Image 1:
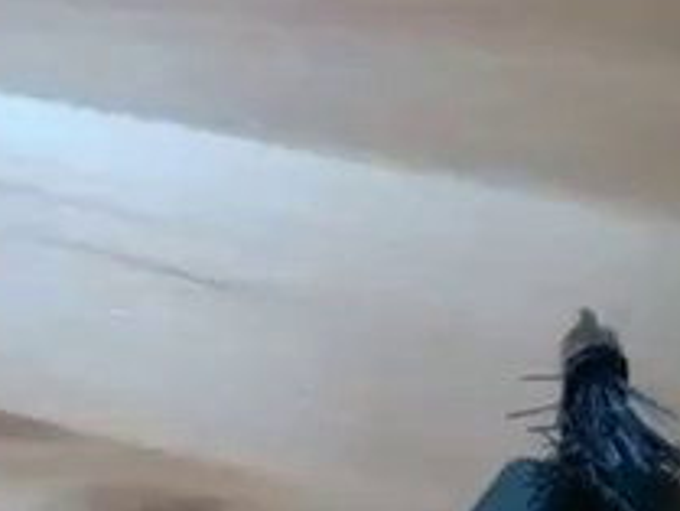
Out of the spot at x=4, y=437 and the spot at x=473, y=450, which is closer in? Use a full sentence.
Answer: Between the spot at x=4, y=437 and the spot at x=473, y=450, the one closer to the camera is the spot at x=473, y=450.
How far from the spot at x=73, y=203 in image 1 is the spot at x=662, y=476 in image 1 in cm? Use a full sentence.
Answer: The vector from the spot at x=662, y=476 in image 1 to the spot at x=73, y=203 in image 1 has a length of 9.9 cm.
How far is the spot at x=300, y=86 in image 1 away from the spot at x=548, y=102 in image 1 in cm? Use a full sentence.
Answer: Going straight from the spot at x=300, y=86 in image 1 to the spot at x=548, y=102 in image 1 covers 3.4 cm.
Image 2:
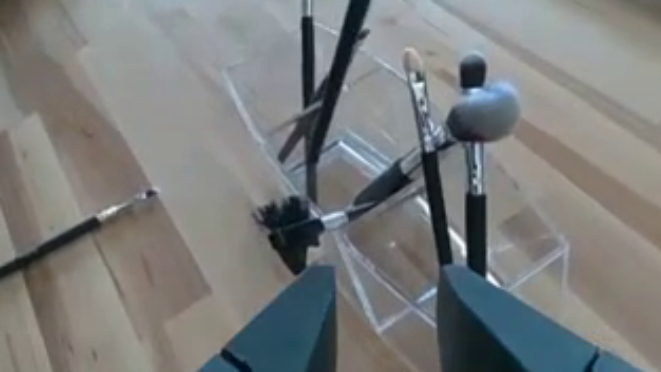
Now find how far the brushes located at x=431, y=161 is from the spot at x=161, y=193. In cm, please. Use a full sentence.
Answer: The distance separating the spot at x=161, y=193 and the brushes located at x=431, y=161 is roughly 20.6 cm.
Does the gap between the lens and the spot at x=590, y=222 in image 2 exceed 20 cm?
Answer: Yes
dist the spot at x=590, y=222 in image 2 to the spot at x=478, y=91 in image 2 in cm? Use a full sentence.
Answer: The spot at x=590, y=222 in image 2 and the spot at x=478, y=91 in image 2 sit about 12.7 cm from each other.
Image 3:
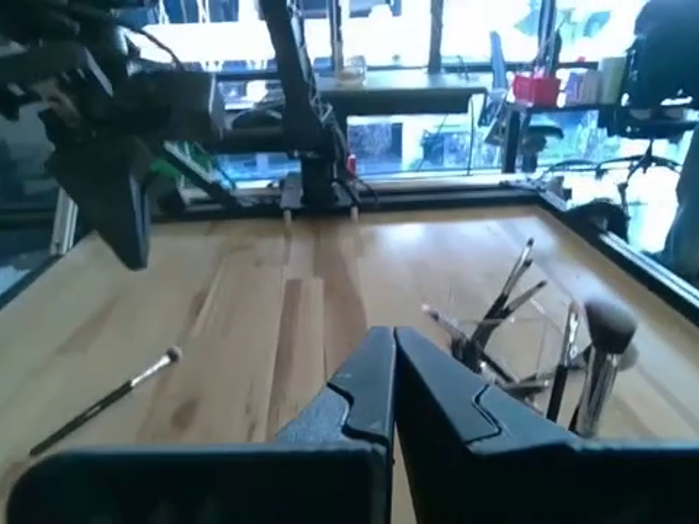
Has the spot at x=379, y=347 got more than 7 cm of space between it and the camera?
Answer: Yes
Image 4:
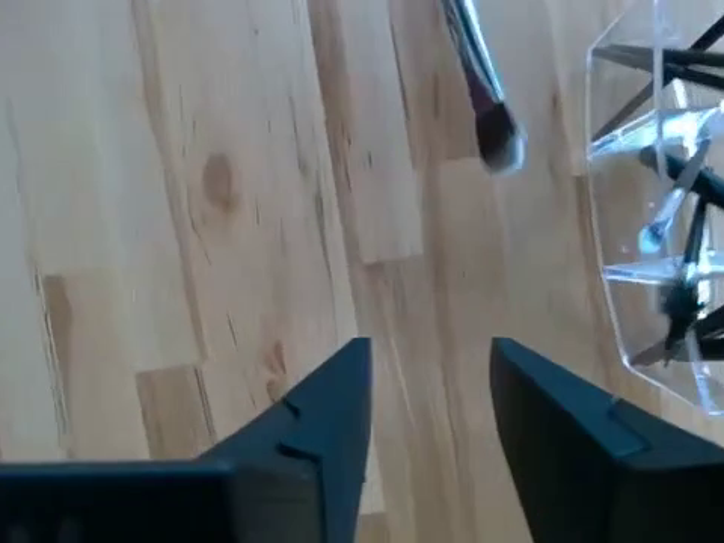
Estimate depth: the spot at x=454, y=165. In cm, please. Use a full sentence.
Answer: From the lens, the spot at x=454, y=165 is about 27.3 cm away.
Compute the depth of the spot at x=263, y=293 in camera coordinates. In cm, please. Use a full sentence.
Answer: The distance between the lens and the spot at x=263, y=293 is 28.6 cm.
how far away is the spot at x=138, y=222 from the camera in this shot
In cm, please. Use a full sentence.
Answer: The camera's distance to the spot at x=138, y=222 comes out to 29.0 cm.
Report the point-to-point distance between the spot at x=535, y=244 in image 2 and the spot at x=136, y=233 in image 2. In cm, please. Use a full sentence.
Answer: The segment joining the spot at x=535, y=244 in image 2 and the spot at x=136, y=233 in image 2 has a length of 22.0 cm.
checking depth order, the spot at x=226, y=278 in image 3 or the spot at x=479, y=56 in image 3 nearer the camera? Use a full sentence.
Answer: Checking the spot at x=226, y=278 in image 3 against the spot at x=479, y=56 in image 3, the one with less depth is the spot at x=226, y=278 in image 3.
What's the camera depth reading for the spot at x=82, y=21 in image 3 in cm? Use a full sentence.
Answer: The z-distance from the camera to the spot at x=82, y=21 in image 3 is 32.2 cm.
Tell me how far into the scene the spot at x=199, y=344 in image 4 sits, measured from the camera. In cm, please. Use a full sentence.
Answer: The spot at x=199, y=344 in image 4 has a depth from the camera of 29.1 cm.
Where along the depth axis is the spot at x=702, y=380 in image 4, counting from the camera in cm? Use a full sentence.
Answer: The range from the camera to the spot at x=702, y=380 in image 4 is 26.6 cm.
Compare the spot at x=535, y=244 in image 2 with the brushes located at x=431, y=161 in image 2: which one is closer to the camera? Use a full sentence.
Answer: Depth-wise, of the spot at x=535, y=244 in image 2 and the brushes located at x=431, y=161 in image 2, the nearer is the brushes located at x=431, y=161 in image 2.
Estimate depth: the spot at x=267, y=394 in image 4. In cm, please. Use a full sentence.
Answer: The z-distance from the camera to the spot at x=267, y=394 in image 4 is 29.0 cm.
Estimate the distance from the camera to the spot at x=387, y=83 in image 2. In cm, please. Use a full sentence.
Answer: The picture puts the spot at x=387, y=83 in image 2 at a depth of 42.6 cm.
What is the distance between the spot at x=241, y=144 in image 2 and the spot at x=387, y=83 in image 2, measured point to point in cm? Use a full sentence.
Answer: The Euclidean distance from the spot at x=241, y=144 in image 2 to the spot at x=387, y=83 in image 2 measures 9.8 cm.
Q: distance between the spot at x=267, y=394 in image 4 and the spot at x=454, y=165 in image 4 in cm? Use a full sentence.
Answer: The distance of the spot at x=267, y=394 in image 4 from the spot at x=454, y=165 in image 4 is about 17.0 cm.
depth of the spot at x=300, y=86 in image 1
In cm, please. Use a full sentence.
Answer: Measured from the camera, the spot at x=300, y=86 in image 1 is 14.9 cm away.
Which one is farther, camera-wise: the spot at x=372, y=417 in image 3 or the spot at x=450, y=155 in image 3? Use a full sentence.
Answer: Of the spot at x=372, y=417 in image 3 and the spot at x=450, y=155 in image 3, the one with the larger depth is the spot at x=450, y=155 in image 3.
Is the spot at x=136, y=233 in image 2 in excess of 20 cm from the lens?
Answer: Yes
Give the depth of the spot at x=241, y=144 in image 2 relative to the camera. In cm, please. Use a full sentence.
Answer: Relative to the camera, the spot at x=241, y=144 in image 2 sits at a depth of 42.2 cm.
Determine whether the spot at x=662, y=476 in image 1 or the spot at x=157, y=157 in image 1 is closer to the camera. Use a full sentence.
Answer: Of the spot at x=157, y=157 in image 1 and the spot at x=662, y=476 in image 1, the one nearer the lens is the spot at x=662, y=476 in image 1.
